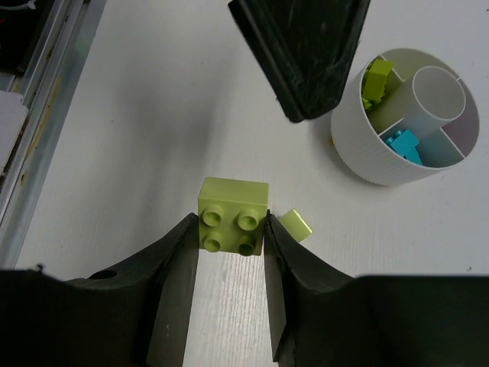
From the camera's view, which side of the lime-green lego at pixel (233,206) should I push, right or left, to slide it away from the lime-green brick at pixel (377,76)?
Right.

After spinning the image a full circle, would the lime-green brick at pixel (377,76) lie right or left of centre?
Right.

